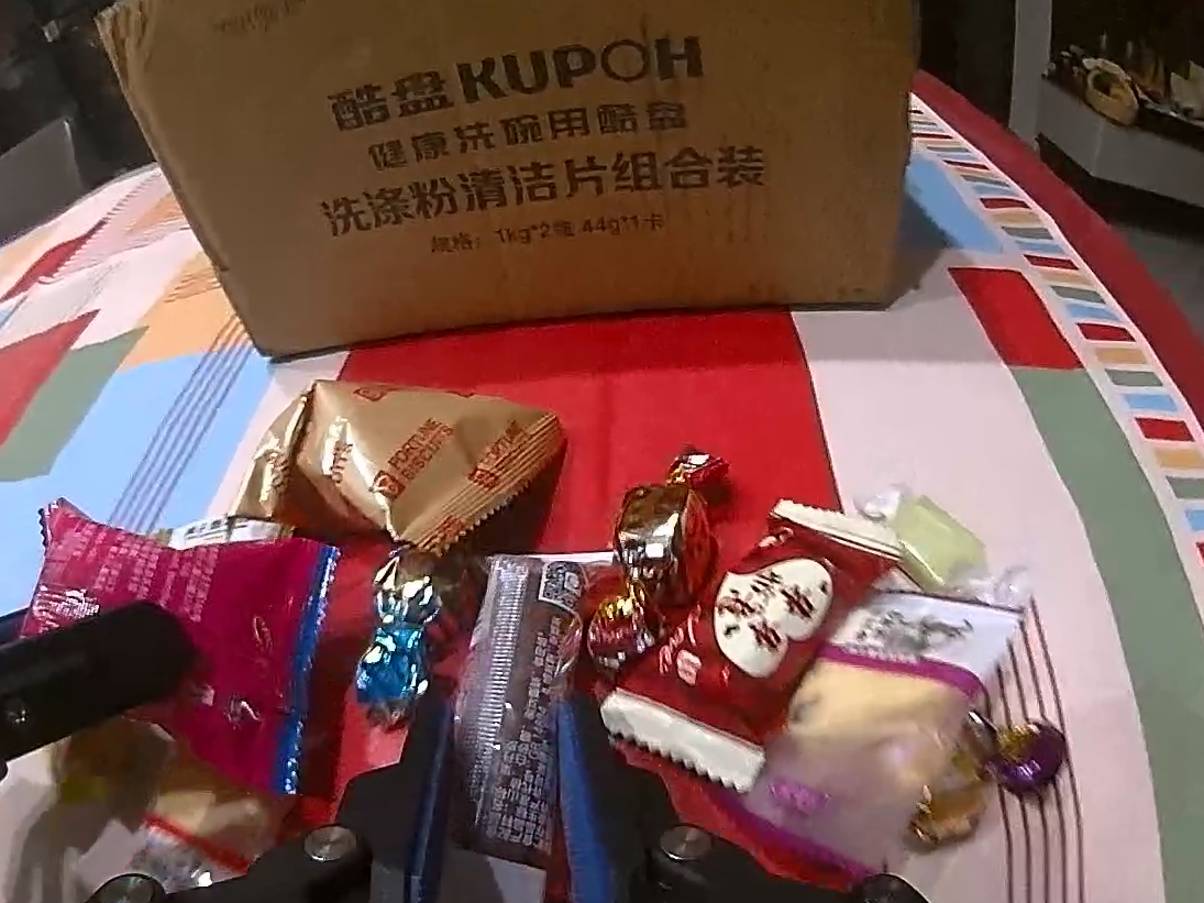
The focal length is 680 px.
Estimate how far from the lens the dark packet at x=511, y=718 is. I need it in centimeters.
~11.8 cm

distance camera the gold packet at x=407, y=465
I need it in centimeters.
~14.9 cm

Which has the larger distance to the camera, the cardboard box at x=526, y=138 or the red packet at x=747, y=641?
The cardboard box

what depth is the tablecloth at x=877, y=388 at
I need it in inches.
~6.9 in

